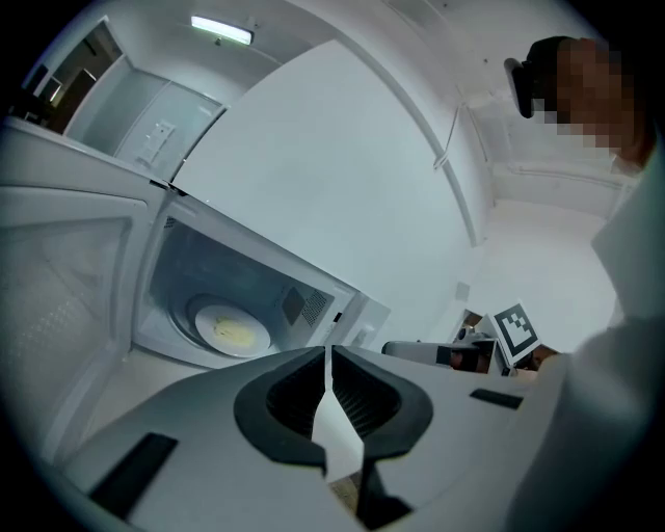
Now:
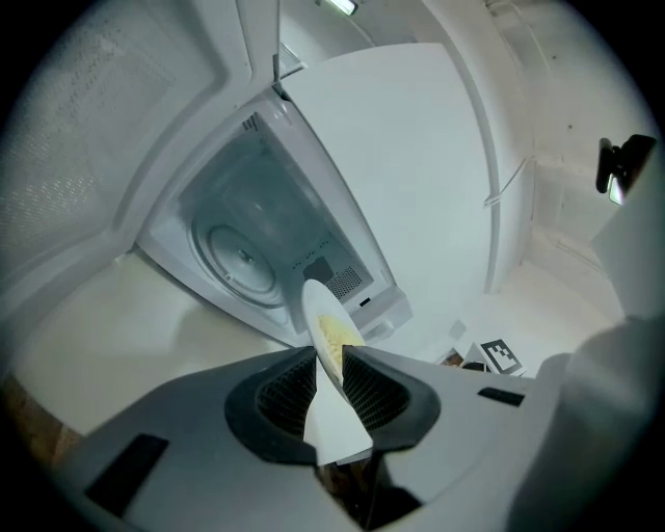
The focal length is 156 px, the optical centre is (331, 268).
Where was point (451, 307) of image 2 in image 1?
[444, 274]
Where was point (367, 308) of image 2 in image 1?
[341, 321]
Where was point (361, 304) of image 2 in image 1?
[335, 321]
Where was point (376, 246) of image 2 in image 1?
[320, 271]
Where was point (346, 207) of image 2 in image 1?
[275, 254]
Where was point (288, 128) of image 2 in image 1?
[199, 216]
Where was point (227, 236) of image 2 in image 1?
[202, 304]
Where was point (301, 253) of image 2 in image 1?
[276, 289]
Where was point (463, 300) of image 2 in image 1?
[453, 263]
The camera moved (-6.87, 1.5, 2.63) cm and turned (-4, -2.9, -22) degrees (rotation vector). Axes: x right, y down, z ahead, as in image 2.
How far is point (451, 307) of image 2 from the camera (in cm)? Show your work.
In image 1: (444, 274)
Lens distortion: too large to triangulate
Estimated depth ≈ 124.5 cm
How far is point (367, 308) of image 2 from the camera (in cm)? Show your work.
In image 1: (341, 321)
Lens distortion: small
Without the rotation = (341, 321) rotated by (4, 2.9, 22) degrees = (330, 311)
Disparity in x = 330 − 367 = -37 px
Pixels from centre = 330 − 331 = -1 px
Depth = (focal length × move right − pixels from centre × move ahead) ÷ disparity = (156 × (-6.87) − (-1) × 2.63) ÷ (-37) = (-1071.72 − (-2.63)) ÷ (-37) = -1069.09 ÷ (-37) = 28.9 cm
